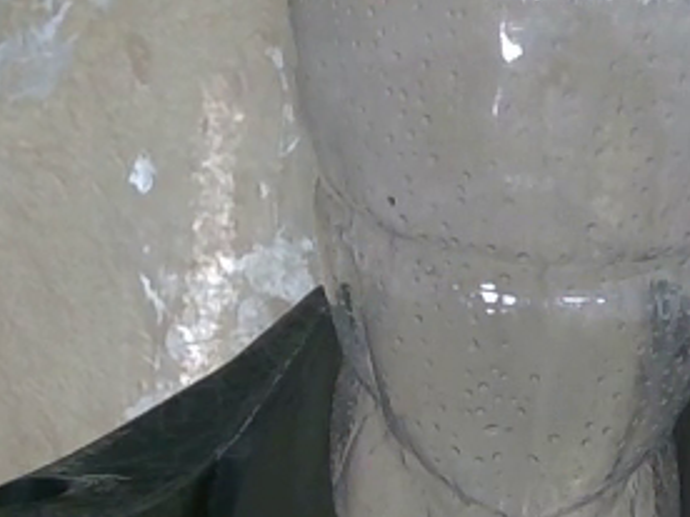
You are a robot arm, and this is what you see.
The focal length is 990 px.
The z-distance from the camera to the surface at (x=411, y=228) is eighty-seven millimetres.
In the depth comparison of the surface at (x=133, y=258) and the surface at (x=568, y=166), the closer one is the surface at (x=568, y=166).
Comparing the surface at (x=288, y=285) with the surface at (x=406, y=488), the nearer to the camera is the surface at (x=406, y=488).
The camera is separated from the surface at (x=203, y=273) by two hundred seventy-two millimetres.
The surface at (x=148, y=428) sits ninety-seven millimetres from the camera.
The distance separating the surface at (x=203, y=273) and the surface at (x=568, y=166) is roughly two hundred millimetres.
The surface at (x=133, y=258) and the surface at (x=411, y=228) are one hundred ninety-six millimetres apart.
